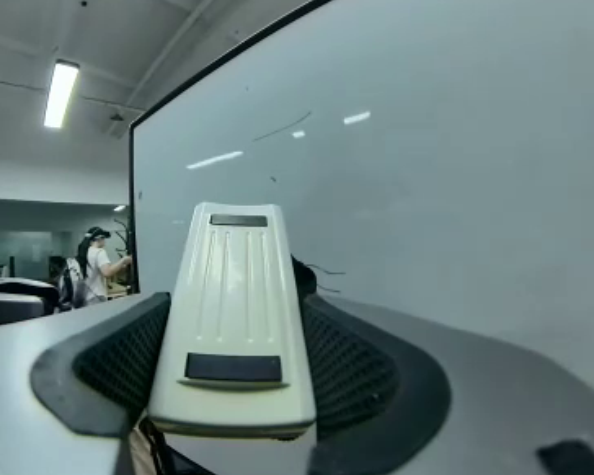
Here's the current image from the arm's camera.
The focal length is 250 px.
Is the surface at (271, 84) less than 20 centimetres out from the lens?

no

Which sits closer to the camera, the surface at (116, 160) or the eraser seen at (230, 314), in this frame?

the eraser seen at (230, 314)

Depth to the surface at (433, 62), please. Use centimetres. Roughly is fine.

25 centimetres

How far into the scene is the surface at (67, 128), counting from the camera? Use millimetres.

2644 millimetres

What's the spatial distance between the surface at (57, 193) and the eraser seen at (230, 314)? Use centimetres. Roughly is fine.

486 centimetres

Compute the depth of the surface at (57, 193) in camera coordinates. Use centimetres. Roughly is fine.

287 centimetres

